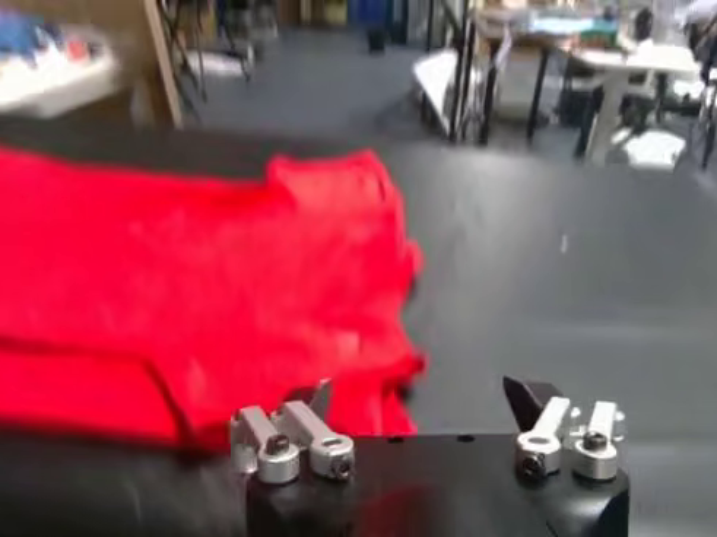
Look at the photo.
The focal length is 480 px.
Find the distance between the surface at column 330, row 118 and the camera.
138.3 inches.
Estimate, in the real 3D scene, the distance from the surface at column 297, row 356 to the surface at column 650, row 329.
11.3 inches.
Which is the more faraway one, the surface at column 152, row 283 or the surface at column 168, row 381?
The surface at column 152, row 283.
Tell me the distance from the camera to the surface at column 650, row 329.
14.9 inches.
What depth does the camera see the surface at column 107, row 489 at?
10.8 inches.
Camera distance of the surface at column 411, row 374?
13.1 inches.
